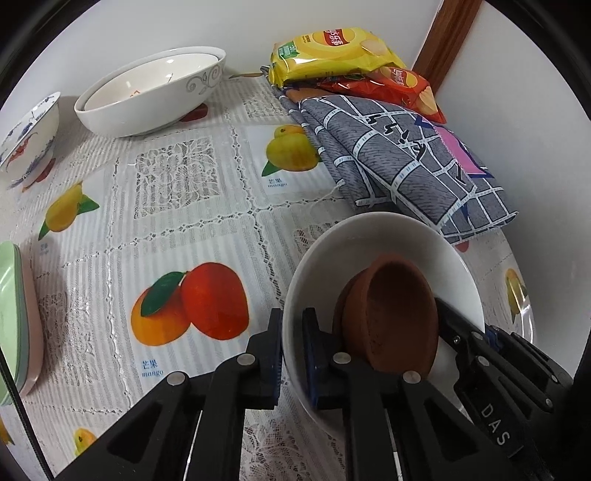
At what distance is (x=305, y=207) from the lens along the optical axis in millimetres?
181

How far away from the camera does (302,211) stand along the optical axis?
0.179 m

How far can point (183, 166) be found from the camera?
17.9 cm

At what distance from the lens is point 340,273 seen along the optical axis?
12.4 cm

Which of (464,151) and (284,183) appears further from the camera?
(464,151)

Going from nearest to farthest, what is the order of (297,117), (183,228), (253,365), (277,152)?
(253,365) < (183,228) < (277,152) < (297,117)

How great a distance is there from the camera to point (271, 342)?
3.42 inches

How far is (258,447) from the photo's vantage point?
106mm

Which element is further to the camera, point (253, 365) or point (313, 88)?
point (313, 88)

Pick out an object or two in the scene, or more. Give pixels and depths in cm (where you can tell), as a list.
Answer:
- white bowl (369, 236): 12.4 cm
- brown clay dish (388, 315): 12.3 cm
- patterned bowl (33, 136)
- large white bowls (147, 92): 12.8 cm
- folded grey checked cloth (399, 158): 14.1 cm

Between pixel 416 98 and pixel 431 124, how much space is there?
0.068 meters

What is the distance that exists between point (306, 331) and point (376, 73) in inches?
14.11

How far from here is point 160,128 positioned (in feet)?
0.633

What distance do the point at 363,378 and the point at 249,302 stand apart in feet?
0.310

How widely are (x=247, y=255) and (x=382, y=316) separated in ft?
0.318

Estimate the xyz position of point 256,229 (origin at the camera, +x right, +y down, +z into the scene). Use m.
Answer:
(-0.026, -0.021, 0.166)

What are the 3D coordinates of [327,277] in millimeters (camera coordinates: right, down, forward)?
(19, 10, 120)

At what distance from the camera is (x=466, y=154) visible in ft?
0.739
